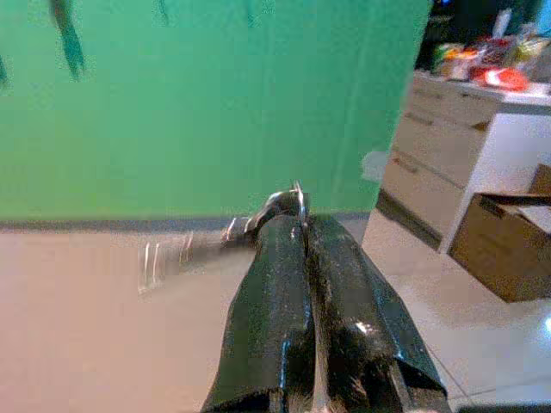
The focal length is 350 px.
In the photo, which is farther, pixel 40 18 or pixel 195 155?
pixel 195 155

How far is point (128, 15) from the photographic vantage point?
333mm

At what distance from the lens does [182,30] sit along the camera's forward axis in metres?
0.350

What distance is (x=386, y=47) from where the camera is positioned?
40.5cm

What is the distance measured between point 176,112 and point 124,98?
54 millimetres

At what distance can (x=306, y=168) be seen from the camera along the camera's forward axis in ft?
1.482

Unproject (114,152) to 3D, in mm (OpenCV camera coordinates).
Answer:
(-183, -59, 391)

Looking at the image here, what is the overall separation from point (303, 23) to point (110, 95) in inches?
8.63

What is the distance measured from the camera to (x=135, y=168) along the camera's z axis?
0.405 meters

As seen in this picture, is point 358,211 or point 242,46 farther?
point 358,211

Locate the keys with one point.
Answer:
(225, 239)

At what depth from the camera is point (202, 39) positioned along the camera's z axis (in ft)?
1.174

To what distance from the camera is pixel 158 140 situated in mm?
396

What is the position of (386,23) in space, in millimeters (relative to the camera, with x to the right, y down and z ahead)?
(125, -206, 393)

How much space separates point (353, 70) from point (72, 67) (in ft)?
0.987

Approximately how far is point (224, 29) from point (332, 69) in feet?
0.425

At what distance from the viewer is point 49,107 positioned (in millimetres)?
354

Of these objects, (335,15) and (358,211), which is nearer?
(335,15)
